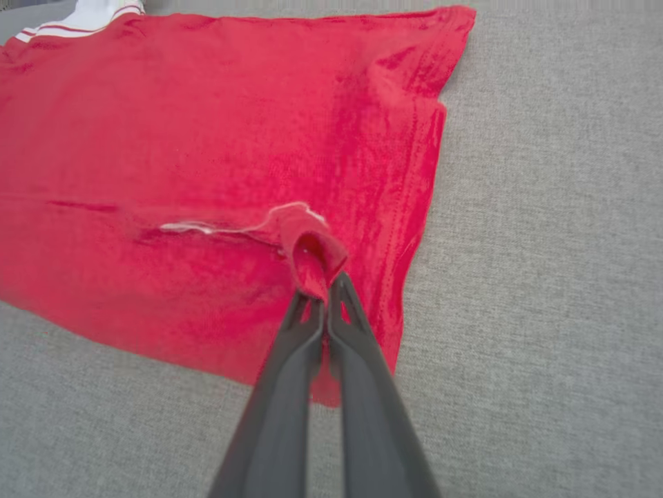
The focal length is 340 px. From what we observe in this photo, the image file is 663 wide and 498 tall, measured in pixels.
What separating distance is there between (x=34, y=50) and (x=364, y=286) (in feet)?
1.26

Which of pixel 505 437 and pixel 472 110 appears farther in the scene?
pixel 472 110

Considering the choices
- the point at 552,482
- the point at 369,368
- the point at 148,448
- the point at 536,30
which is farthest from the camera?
the point at 536,30

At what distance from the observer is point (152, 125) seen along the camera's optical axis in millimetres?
222

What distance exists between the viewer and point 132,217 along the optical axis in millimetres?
190

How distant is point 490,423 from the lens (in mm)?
137

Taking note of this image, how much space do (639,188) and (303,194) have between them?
0.17 m

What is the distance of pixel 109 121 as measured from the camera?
0.754 feet

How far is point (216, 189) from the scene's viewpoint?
194 mm

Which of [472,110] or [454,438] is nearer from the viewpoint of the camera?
[454,438]

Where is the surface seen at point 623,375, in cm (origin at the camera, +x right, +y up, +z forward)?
(11.6, -5.0, 13.7)

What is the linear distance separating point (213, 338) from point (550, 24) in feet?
0.94

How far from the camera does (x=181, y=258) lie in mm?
175

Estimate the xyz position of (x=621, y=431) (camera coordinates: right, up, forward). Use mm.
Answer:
(111, -70, 131)

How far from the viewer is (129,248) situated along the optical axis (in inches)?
7.22

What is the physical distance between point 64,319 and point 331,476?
164 mm

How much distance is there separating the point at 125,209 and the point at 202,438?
5.32 inches

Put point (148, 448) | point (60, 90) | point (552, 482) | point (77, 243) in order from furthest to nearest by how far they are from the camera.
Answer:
point (60, 90) → point (77, 243) → point (148, 448) → point (552, 482)

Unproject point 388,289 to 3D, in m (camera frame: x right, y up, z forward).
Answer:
(0.025, -0.018, 0.151)

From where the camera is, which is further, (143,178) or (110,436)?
(143,178)

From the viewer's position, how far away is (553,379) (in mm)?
140

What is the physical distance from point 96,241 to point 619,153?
0.942 ft

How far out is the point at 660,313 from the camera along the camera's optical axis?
14.4 cm
